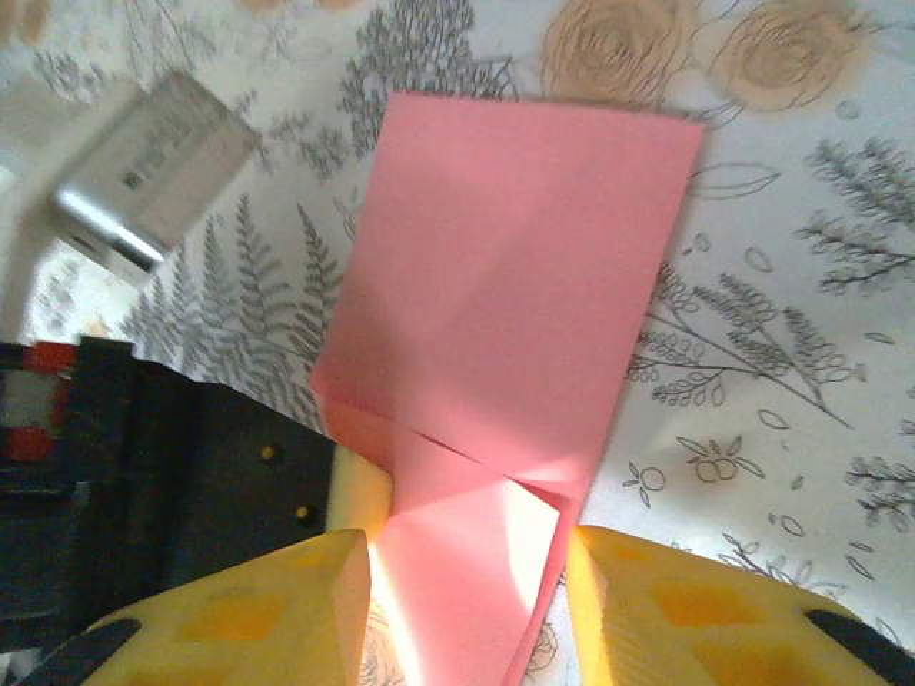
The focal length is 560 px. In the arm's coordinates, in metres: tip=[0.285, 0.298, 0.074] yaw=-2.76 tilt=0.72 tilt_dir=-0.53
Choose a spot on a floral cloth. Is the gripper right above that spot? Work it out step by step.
Floral cloth: at (761, 453)
Going straight down, the gripper lands at: (575, 498)
Error right in the image ≈ 0.045 m
Error up in the image ≈ 0.012 m
Image right, in the arm's axes = (cos(yaw), sin(yaw)) = (cos(-2.76), sin(-2.76)) = (-0.928, -0.372)
Image up, in the arm's axes = (-sin(yaw), cos(yaw)) = (0.372, -0.928)
Move = error right · image right + error up · image up = 0.045 · (-0.928, -0.372) + 0.012 · (0.372, -0.928) = (-0.037, -0.028) m
Goal = tip + move = (0.285, 0.298) + (-0.037, -0.028) = (0.248, 0.270) m
Distance to move = √((-0.037)² + (-0.028)²) = 0.046 m
Lined up (within 0.02 m)? 0.046 ≥ 0.02, so no
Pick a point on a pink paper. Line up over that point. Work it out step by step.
Pink paper: at (516, 222)
Going straight down, the gripper lands at: (575, 498)
Error right in the image ≈ -0.013 m
Error up in the image ≈ 0.076 m
Image right, in the arm's axes = (cos(yaw), sin(yaw)) = (cos(-2.76), sin(-2.76)) = (-0.928, -0.372)
Image up, in the arm's axes = (-sin(yaw), cos(yaw)) = (0.372, -0.928)
Move = error right · image right + error up · image up = -0.013 · (-0.928, -0.372) + 0.076 · (0.372, -0.928) = (0.040, -0.066) m
Goal = tip + move = (0.285, 0.298) + (0.040, -0.066) = (0.325, 0.232) m
Distance to move = √(0.040² + (-0.066)²) = 0.077 m
Lined up to begin with (within 0.02 m)? 0.077 ≥ 0.02, so no
